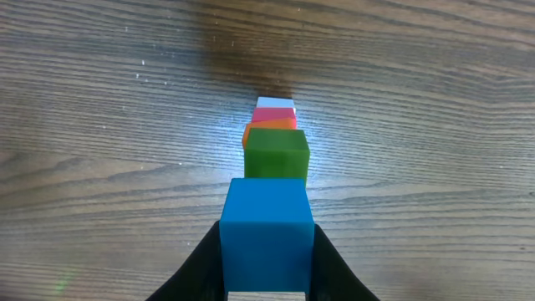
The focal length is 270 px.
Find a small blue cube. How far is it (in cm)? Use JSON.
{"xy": [266, 224], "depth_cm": 7.6}
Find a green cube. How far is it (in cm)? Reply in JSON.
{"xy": [277, 151], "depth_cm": 10.3}
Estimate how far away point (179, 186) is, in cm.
23.1
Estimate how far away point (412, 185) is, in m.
0.227
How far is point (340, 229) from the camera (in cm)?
24.5
